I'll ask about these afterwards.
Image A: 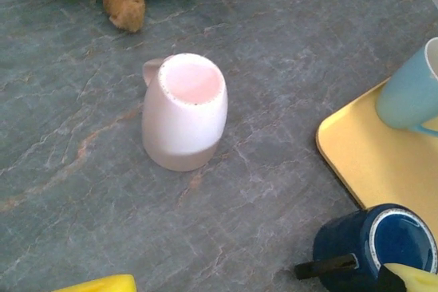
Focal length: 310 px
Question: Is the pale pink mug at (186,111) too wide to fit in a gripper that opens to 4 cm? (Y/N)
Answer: Y

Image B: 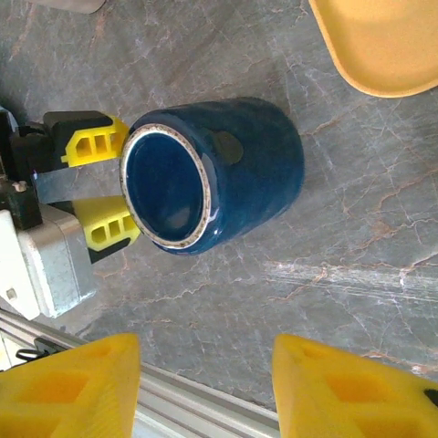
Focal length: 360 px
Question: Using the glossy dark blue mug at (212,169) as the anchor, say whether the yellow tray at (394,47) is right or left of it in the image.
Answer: Right

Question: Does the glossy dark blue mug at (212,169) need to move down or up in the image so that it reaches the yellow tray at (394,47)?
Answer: Up

